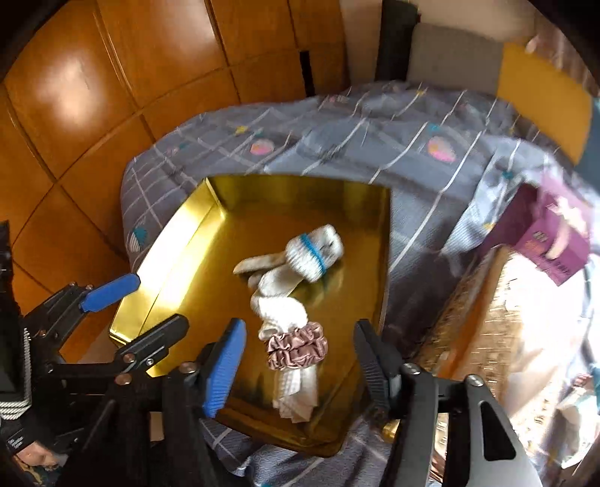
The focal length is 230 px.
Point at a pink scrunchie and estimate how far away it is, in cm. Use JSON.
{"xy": [296, 347], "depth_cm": 16.9}
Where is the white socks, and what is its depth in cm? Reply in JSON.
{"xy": [300, 259], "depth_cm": 22.1}
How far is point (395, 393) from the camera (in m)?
0.07
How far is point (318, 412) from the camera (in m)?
0.17
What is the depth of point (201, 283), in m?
0.28
